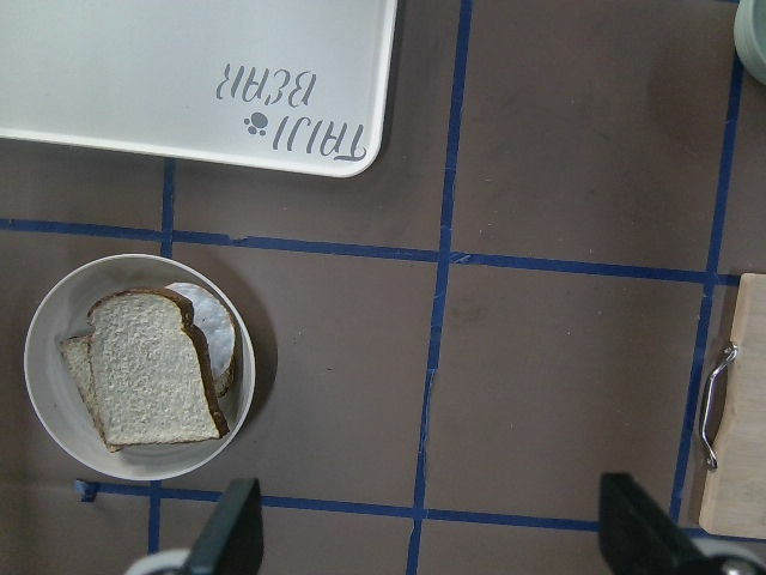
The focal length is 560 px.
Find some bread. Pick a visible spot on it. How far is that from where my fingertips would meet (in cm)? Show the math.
Where the fingertips would meet: pixel (426, 489), depth ≈ 16.0 cm
Bread: pixel (147, 392), depth ≈ 45.8 cm
Forward = object depth − fingertip depth = 45.8 − 16.0 = 29.8 cm
Right of the fingertips ≈ -20.7 cm
Down from the fingertips ≈ 2.7 cm
Straight-line distance = √(forward² + right² + down²) = √(29.8² + (-20.7)² + 2.7²) = 36.4 cm
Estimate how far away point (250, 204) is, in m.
0.48
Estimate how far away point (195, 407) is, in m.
0.45
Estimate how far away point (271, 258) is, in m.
0.49
